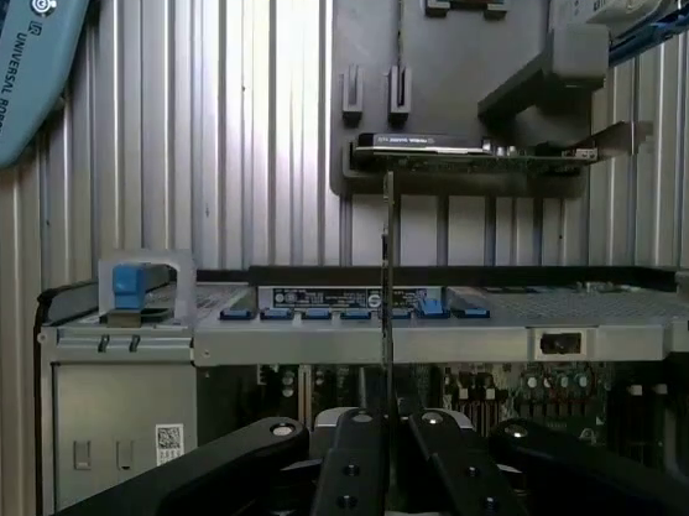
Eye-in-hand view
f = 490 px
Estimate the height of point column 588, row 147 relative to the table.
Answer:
roughly 8.1 centimeters
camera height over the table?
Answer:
roughly 39.4 centimeters
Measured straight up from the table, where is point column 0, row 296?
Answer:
roughly 0.0 centimeters
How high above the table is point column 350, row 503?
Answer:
roughly 31.8 centimeters
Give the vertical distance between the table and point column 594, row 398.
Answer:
roughly 1.9 centimeters
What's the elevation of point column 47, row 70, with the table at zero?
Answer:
roughly 3.7 centimeters
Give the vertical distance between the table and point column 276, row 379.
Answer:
roughly 2.2 centimeters
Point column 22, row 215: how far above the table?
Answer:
roughly 0.0 centimeters
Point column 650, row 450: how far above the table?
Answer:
roughly 2.0 centimeters
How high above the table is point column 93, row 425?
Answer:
roughly 16.5 centimeters
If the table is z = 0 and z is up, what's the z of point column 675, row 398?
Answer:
roughly 3.0 centimeters
